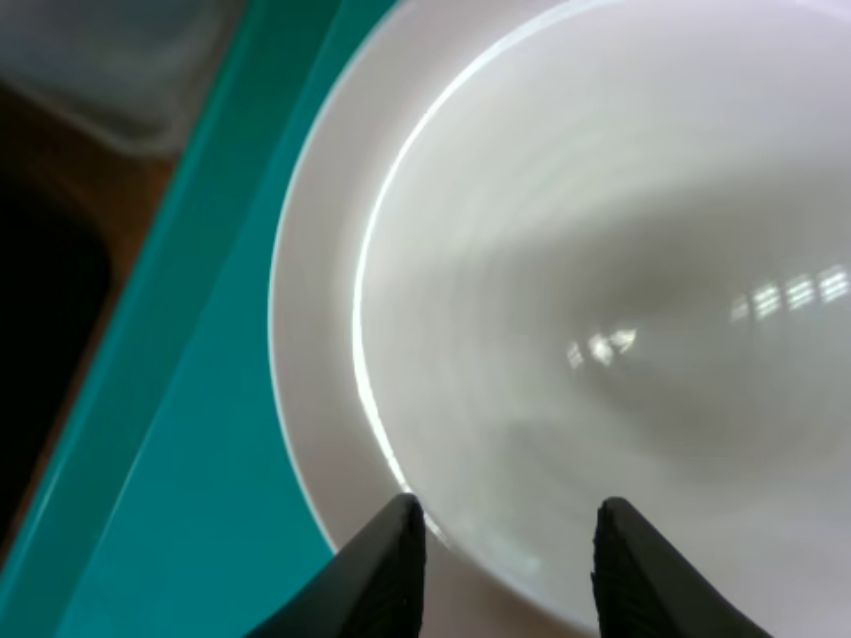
The way the white bowl at pixel (676, 263) must go, vertically in the frame, to land at the teal tray at pixel (167, 546) is down.
To reach the teal tray at pixel (167, 546), the white bowl at pixel (676, 263) would have to move horizontally in the image, toward the left.
